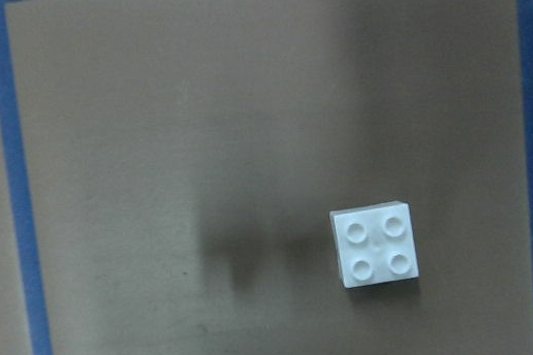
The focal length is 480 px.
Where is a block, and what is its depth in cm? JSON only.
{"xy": [373, 235], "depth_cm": 19.8}
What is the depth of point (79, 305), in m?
0.226
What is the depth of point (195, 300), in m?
0.224
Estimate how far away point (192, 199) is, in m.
0.218
